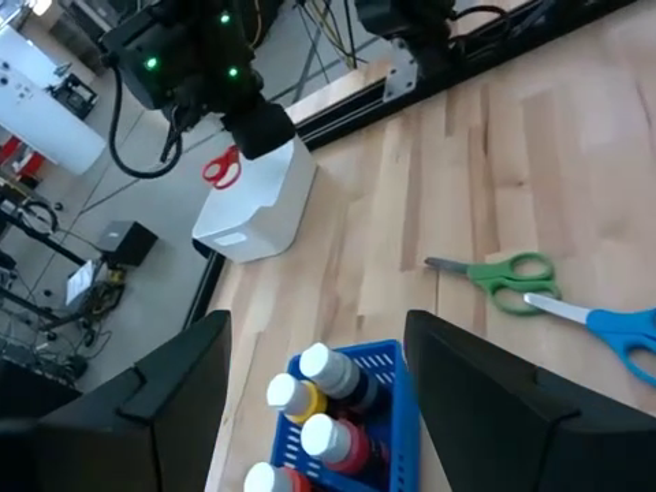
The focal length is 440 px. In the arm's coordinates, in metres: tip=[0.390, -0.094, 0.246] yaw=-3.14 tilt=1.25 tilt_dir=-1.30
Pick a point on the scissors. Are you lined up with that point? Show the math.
Scissors: pixel (629, 332)
Spot straight below the gripper: below the image
Offset right in the image ≈ 0.078 m
Offset up in the image ≈ 0.105 m
Image right, in the arm's axes = (cos(yaw), sin(yaw)) = (cos(-3.14), sin(-3.14)) = (-1.000, -0.002)
Image up, in the arm's axes = (-sin(yaw), cos(yaw)) = (0.002, -1.000)
Move = offset right × image right + offset up × image up = 0.078 × (-1.000, -0.002) + 0.105 × (0.002, -1.000) = (-0.078, -0.105) m
New position = tip + move = (0.390, -0.094) + (-0.078, -0.105) = (0.312, -0.199) m
Distance to move = √((-0.078)² + (-0.105)²) = 0.131 m
Lined up (within 0.02 m)? 0.131 ≥ 0.02, so no
